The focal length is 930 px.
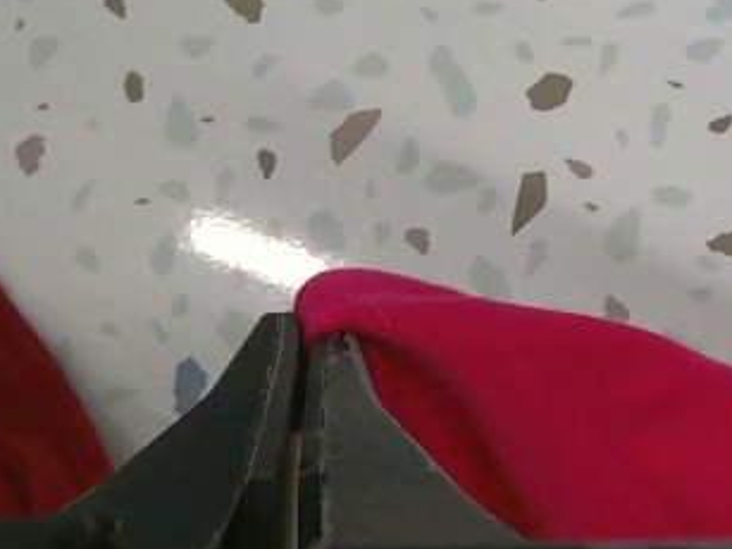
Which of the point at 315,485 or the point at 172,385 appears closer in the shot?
the point at 315,485

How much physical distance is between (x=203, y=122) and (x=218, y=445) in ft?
0.96

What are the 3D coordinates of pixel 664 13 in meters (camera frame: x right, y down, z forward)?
(0.120, -0.105, 0.366)

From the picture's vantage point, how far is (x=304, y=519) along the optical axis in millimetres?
80

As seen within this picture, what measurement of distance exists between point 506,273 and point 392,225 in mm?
47

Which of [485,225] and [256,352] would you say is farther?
[485,225]

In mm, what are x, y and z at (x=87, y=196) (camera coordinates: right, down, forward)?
(-112, -31, 372)

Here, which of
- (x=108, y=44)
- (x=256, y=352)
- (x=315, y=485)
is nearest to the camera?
(x=315, y=485)

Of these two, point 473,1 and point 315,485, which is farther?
point 473,1

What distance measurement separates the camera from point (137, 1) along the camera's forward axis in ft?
1.26

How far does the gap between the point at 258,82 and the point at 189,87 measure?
2.9 centimetres

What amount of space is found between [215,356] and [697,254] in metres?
0.19

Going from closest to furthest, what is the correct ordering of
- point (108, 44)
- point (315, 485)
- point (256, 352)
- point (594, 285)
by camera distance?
point (315, 485) → point (256, 352) → point (594, 285) → point (108, 44)

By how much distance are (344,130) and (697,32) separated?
147 mm

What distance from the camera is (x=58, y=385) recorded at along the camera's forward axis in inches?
13.32

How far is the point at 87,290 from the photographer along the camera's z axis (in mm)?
366

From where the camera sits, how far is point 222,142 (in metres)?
0.37

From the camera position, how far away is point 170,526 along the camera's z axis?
74 millimetres

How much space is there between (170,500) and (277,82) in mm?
309

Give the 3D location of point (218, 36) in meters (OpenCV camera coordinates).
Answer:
(-0.062, -0.099, 0.378)

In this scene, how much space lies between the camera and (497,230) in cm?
35.8

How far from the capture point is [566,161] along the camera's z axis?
360mm

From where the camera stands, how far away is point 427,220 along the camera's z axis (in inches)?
14.19
